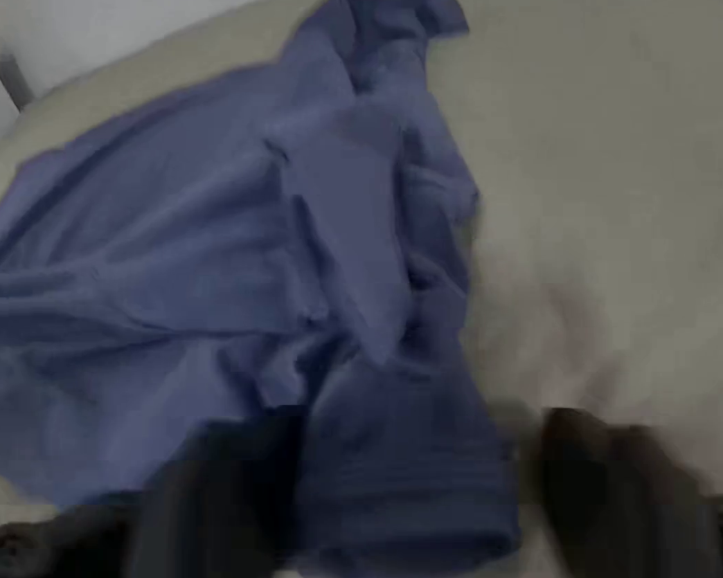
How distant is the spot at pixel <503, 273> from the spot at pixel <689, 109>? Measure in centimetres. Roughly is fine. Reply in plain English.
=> Measured in 3D, the distance from the spot at pixel <689, 109> to the spot at pixel <503, 273> is 16 cm.
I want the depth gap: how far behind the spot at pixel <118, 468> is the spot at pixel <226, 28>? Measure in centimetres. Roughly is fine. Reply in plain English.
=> The difference in camera distance, the spot at pixel <226, 28> minus the spot at pixel <118, 468>, is 39 cm.
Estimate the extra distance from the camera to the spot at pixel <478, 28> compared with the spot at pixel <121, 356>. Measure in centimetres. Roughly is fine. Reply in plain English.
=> The spot at pixel <478, 28> sits deeper in the scene than the spot at pixel <121, 356>, by 5 cm.
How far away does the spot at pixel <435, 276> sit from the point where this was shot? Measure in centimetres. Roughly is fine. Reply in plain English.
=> The spot at pixel <435, 276> lies at roughly 18 cm from the camera.
